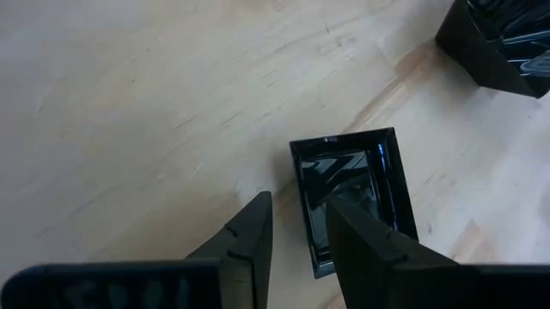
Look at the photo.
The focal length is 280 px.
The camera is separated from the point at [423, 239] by 6.4 in.
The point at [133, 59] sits 4.8 in from the camera.
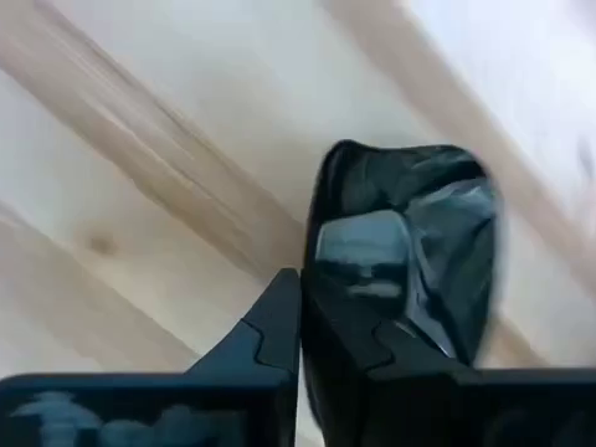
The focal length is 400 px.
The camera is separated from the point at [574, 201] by 5.9 in.
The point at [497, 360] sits 6.3 in from the camera.
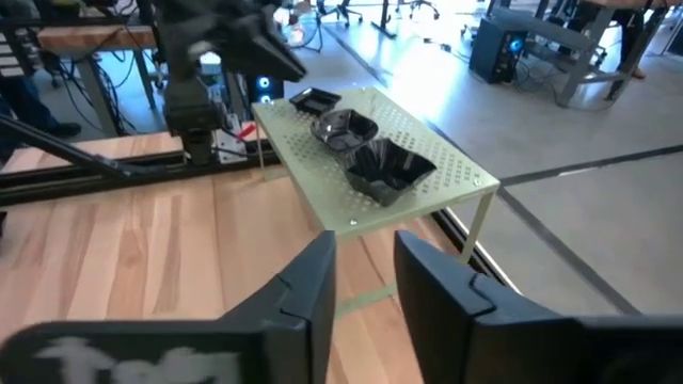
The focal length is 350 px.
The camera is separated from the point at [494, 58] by 130.3 in.
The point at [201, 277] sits 18.9 in from the camera.
